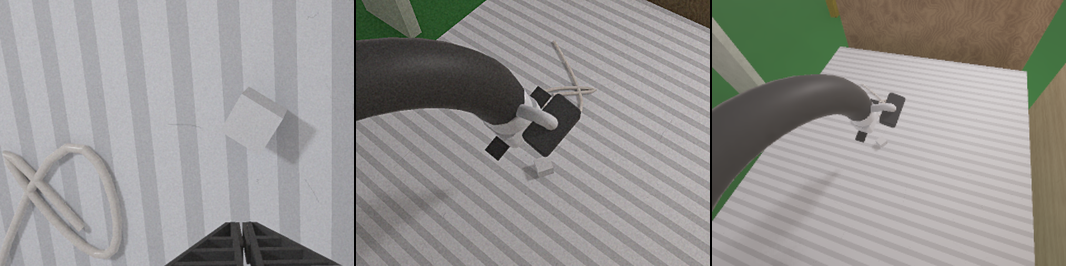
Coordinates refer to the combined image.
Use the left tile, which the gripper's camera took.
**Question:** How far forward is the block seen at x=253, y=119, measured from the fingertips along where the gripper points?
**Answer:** About 8.6 centimetres along the axis.

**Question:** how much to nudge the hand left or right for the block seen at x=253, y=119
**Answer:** Close to 1.3 centimetres to the right.

